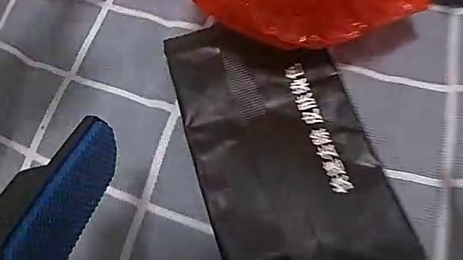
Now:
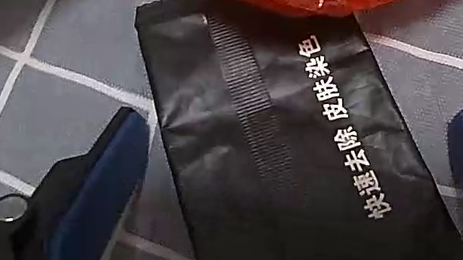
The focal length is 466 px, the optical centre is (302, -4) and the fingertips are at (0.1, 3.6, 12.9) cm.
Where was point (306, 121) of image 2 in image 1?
[290, 124]
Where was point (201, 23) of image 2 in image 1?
[214, 52]
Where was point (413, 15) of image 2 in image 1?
[371, 48]
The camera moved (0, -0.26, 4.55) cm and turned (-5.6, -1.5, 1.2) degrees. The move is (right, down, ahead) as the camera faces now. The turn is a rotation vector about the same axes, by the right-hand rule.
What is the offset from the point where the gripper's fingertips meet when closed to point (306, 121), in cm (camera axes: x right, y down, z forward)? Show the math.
Match in image 1: (290, 124)
Lens distortion: small
With the camera's turn undone = (290, 124) rotated by (5.6, 1.5, -1.2) degrees = (304, 76)
Parallax in y = 76 - 121 = -45 px
Pixels from centre = 76 - (-4) = 80 px
Depth = (focal length · move down - pixels from centre · move ahead) / parallax = (466 · (-0.26) - 80 · 4.55) / (-45) = (-121.16 - 364) / (-45) = -485.16 / (-45) = 10.8 cm
Right of the camera = (x - centre x) · depth / focal length = (306 - 302) · 10.8 / 466 = 0.1 cm
Down from the camera = (y - centre y) · depth / focal length = (121 - (-4)) · 10.8 / 466 = 2.9 cm
From the fingertips = (right, down, depth) - fingertips = (0.1, 2.9, 10.8) - (0.1, 3.6, 12.9) = (0.0, -0.7, -2.1) cm
Is that point where the fingertips would close? maybe
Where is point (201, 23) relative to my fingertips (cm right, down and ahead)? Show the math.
Match in image 1: (214, 52)
Lens distortion: small
With the camera's turn undone = (214, 52) rotated by (5.6, 1.5, -1.2) degrees = (228, 8)
Parallax in x = 228 - 201 = 27 px
Pixels from centre = 228 - 302 = -74 px
Depth = (focal length · move right - pixels from centre · move ahead) / parallax = (466 · 0 - (-74) · 4.55) / 27 = (0 - (-336.7)) / 27 = 336.7 / 27 = 12.5 cm
Right of the camera = (x - centre x) · depth / focal length = (201 - 302) · 12.5 / 466 = -2.7 cm
Down from the camera = (y - centre y) · depth / focal length = (23 - (-4)) · 12.5 / 466 = 0.7 cm
From the fingertips = (right, down, depth) - fingertips = (-2.7, 0.7, 12.5) - (0.1, 3.6, 12.9) = (-2.8, -2.9, -0.4) cm
Is that point where the fingertips would close? no
